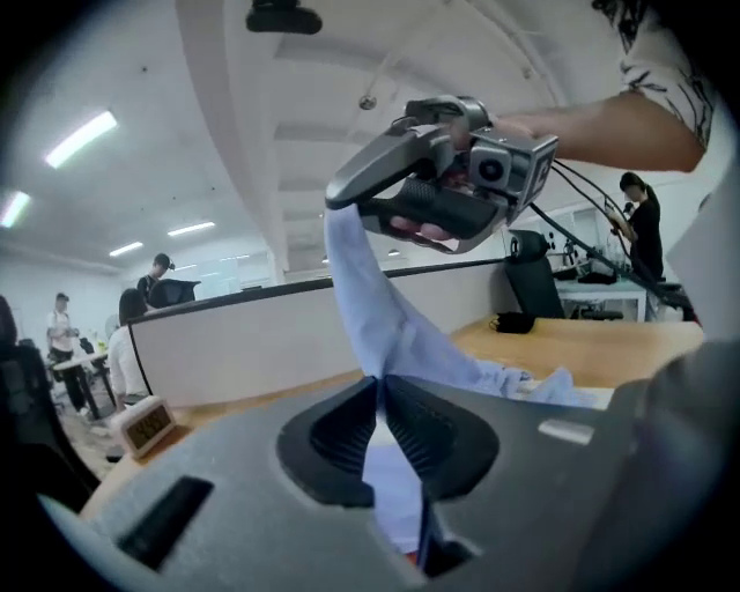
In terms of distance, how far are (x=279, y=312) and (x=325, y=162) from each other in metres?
3.69

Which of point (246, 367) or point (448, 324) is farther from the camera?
point (448, 324)

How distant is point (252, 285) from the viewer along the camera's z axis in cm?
402.8

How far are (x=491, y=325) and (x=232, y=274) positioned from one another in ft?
17.11

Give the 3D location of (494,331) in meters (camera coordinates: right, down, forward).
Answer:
(0.404, 0.134, 0.523)

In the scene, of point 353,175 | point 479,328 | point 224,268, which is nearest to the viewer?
point 353,175

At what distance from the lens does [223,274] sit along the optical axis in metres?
3.64

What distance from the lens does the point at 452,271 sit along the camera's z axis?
0.62m

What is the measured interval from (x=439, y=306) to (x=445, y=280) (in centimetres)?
9.9

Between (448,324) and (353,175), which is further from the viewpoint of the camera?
(448,324)

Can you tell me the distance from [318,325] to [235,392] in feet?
0.90

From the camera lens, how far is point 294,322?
393mm

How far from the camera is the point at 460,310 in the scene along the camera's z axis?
62.9cm

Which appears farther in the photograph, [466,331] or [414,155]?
[466,331]

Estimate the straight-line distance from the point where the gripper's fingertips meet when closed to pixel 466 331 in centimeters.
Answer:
57.9

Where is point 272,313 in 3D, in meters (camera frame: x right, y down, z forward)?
(-0.241, 0.051, 0.372)

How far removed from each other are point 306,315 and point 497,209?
1.347ft

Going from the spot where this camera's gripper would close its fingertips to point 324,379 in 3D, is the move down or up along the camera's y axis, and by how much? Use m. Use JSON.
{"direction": "down", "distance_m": 0.173}

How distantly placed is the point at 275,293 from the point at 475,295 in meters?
0.71

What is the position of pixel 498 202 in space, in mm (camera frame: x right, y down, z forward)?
(93, -68, 108)

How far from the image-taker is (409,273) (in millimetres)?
536

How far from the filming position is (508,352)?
0.37 metres

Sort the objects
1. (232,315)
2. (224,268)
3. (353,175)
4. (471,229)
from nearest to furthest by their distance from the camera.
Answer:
(353,175), (471,229), (232,315), (224,268)

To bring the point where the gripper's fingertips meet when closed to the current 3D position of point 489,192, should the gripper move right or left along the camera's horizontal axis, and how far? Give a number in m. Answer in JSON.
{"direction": "right", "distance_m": 0.080}

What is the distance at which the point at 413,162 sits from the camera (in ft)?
0.33

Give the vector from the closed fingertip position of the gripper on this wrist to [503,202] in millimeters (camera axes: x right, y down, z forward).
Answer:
(90, -122, -2)

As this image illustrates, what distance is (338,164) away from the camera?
3.09 meters
